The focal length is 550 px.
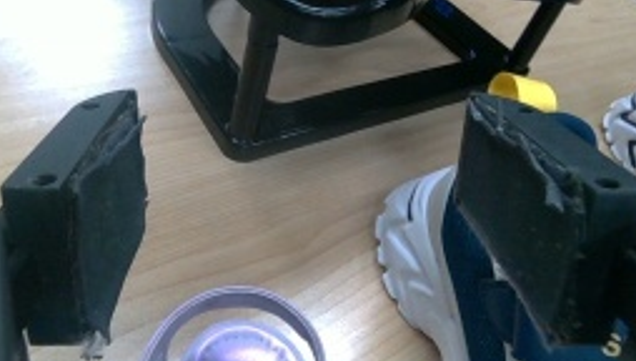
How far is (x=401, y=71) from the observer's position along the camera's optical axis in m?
0.416

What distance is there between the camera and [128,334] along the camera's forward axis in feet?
0.754

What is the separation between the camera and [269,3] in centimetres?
24.0

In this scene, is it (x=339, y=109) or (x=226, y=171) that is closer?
(x=226, y=171)

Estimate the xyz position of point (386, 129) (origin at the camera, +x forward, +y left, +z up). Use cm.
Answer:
(36.4, -4.5, 3.4)

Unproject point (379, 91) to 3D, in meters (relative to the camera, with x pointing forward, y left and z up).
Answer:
(0.371, -0.041, 0.061)

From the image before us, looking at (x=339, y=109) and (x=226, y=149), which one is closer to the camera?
(x=226, y=149)

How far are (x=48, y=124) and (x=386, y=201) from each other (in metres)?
0.193

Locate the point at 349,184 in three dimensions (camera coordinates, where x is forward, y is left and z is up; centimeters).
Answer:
(32.2, -1.7, -0.2)

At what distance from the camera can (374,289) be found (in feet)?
0.915

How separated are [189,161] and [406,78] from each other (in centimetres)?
17.3

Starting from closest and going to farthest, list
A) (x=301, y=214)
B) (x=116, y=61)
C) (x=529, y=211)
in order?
1. (x=529, y=211)
2. (x=301, y=214)
3. (x=116, y=61)

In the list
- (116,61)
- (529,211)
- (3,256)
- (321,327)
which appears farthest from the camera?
(116,61)

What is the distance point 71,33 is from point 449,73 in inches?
10.64

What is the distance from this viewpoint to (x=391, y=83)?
1.248 ft

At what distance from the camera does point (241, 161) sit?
12.24 inches

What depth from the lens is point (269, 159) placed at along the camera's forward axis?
31.9 cm

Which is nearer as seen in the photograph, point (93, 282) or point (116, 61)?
point (93, 282)

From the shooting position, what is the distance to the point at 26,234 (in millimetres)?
73

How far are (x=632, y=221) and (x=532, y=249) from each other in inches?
0.63

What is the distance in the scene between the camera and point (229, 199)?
11.49 inches

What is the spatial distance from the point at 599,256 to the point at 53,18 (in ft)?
1.220

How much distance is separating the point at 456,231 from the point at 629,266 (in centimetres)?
15.1
